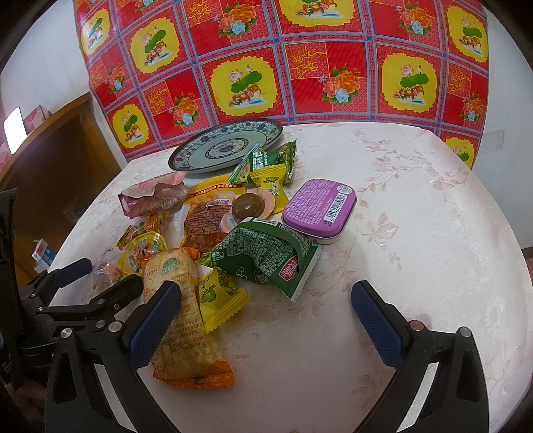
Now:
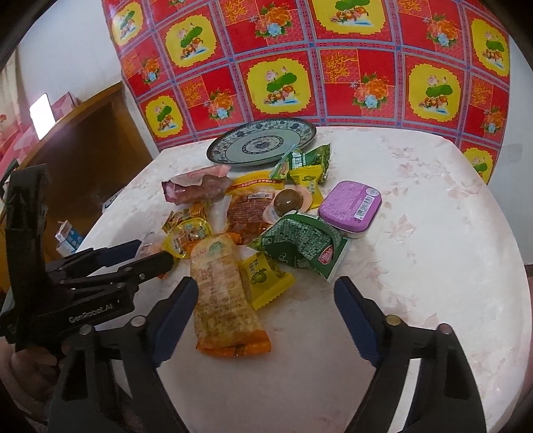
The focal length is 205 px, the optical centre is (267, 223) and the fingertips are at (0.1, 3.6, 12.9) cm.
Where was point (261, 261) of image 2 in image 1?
[213, 278]
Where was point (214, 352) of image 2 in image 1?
[172, 382]
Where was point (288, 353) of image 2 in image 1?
[254, 383]
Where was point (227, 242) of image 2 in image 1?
[182, 259]
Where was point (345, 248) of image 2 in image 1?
[315, 257]
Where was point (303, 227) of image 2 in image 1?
[259, 236]
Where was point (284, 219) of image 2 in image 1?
[237, 228]
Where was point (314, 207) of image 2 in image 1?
[278, 211]
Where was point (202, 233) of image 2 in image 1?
[156, 249]
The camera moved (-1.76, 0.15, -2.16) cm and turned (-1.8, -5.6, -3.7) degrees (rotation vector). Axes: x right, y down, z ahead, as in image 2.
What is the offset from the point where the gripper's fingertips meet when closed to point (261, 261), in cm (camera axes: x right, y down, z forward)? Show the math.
In image 1: (213, 278)
Lens distortion: too large to triangulate
Estimated depth ≈ 14.2 cm
Right of the camera = (x - centre x) × depth / focal length = (261 - 267) × 14.2 / 205 = -0.4 cm
Down from the camera = (y - centre y) × depth / focal length = (261 - 223) × 14.2 / 205 = 2.6 cm
Offset = (right, down, depth) - fingertips = (-0.4, 2.6, 14.2) - (0.1, 3.6, 12.9) = (-0.5, -1.0, 1.3) cm
Between the fingers? maybe
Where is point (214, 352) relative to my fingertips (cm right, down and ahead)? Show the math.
In image 1: (172, 382)
Lens distortion: too large to triangulate
Estimated depth ≈ 11.0 cm
Right of the camera ≈ -3.4 cm
Down from the camera ≈ 8.3 cm
Offset = (right, down, depth) - fingertips = (-3.4, 8.3, 11.0) - (0.1, 3.6, 12.9) = (-3.5, 4.7, -1.9) cm
Between the fingers? no
